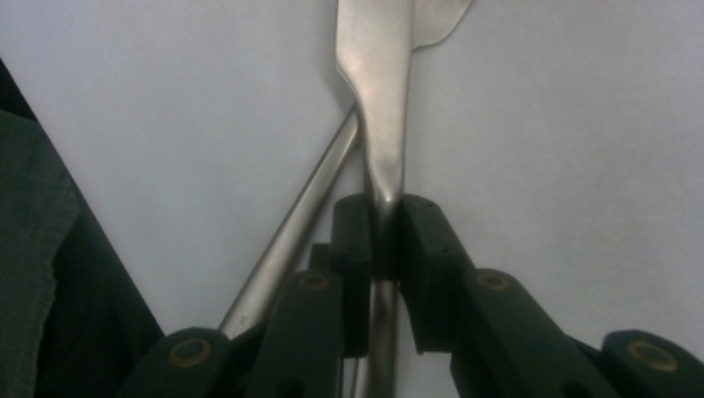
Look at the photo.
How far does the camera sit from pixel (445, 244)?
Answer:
Around 72 mm.
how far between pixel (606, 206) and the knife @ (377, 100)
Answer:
Around 82 mm.
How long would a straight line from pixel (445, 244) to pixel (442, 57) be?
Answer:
Around 63 mm.
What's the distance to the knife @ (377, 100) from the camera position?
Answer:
Around 82 mm.
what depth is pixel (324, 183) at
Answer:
Around 93 mm.
